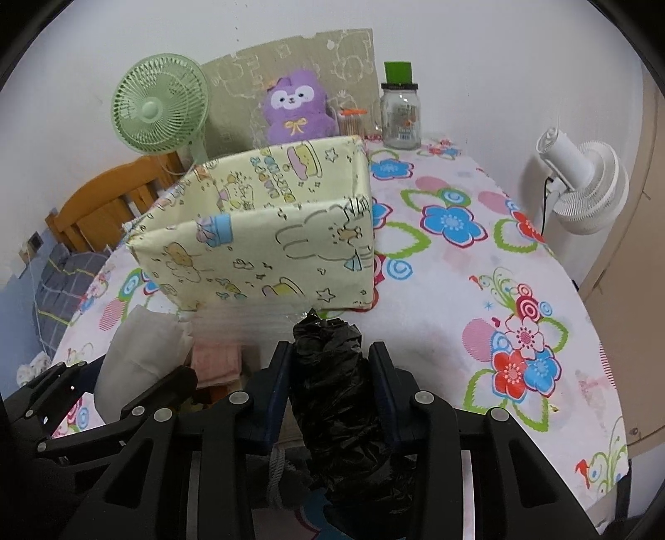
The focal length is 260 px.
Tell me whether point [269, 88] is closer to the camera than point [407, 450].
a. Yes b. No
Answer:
b.
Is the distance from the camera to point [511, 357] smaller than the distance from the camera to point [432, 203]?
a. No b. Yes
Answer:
b.
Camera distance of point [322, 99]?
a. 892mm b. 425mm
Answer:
b.
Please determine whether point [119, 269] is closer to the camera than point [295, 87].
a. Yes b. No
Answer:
a.
